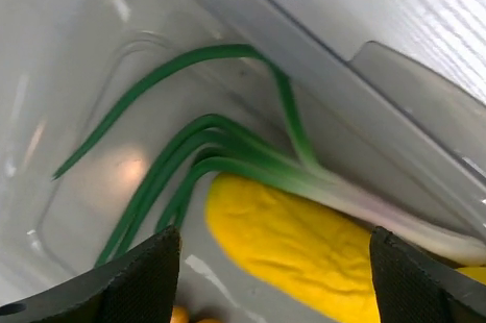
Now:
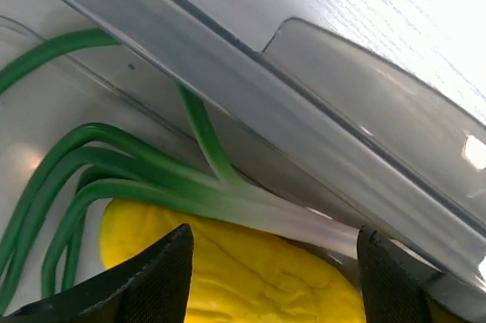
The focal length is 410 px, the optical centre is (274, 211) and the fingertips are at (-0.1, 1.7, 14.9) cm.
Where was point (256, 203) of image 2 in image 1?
[330, 185]
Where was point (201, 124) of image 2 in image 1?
[293, 116]
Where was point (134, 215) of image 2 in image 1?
[235, 186]
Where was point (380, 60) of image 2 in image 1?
[437, 76]
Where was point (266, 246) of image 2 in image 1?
[334, 220]
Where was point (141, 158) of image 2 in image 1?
[244, 143]
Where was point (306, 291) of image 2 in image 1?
[363, 258]
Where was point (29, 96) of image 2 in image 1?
[166, 93]
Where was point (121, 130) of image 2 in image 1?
[231, 120]
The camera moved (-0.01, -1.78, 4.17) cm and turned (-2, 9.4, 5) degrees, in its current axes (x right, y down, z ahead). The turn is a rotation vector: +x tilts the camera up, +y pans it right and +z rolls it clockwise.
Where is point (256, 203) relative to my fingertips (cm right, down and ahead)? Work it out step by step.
In image 1: (330, 185)
Lens distortion: small
Corrected for the turn = (330, 185) rotated by (2, -9.4, -5) degrees = (259, 169)
Disparity in y = 169 - 203 = -34 px
Pixels from centre = 169 - 211 = -42 px
Depth = (focal length * move down - pixels from centre * move ahead) / disparity = (410 * (-1.78) - (-42) * 4.17) / (-34) = (-729.8 - (-175.14)) / (-34) = -554.66 / (-34) = 16.3 cm
Right of the camera = (x - centre x) * depth / focal length = (256 - 274) * 16.3 / 410 = -0.7 cm
Down from the camera = (y - centre y) * depth / focal length = (203 - 211) * 16.3 / 410 = -0.3 cm
From the fingertips = (right, down, depth) - fingertips = (-0.7, -0.3, 16.3) - (-0.1, 1.7, 14.9) = (-0.6, -2.0, 1.4) cm
Is that point where the fingertips would close? no
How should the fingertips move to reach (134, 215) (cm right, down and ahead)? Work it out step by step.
In image 1: (235, 186)
Lens distortion: small
Corrected for the turn = (235, 186) rotated by (2, -9.4, -5) degrees = (163, 177)
Disparity in y = 177 - 215 = -38 px
Pixels from centre = 177 - 211 = -34 px
Depth = (focal length * move down - pixels from centre * move ahead) / disparity = (410 * (-1.78) - (-34) * 4.17) / (-38) = (-729.8 - (-141.78)) / (-38) = -588.02 / (-38) = 15.5 cm
Right of the camera = (x - centre x) * depth / focal length = (134 - 274) * 15.5 / 410 = -5.3 cm
Down from the camera = (y - centre y) * depth / focal length = (215 - 211) * 15.5 / 410 = 0.2 cm
From the fingertips = (right, down, depth) - fingertips = (-5.3, 0.2, 15.5) - (-0.1, 1.7, 14.9) = (-5.2, -1.5, 0.6) cm
Is that point where the fingertips would close? no
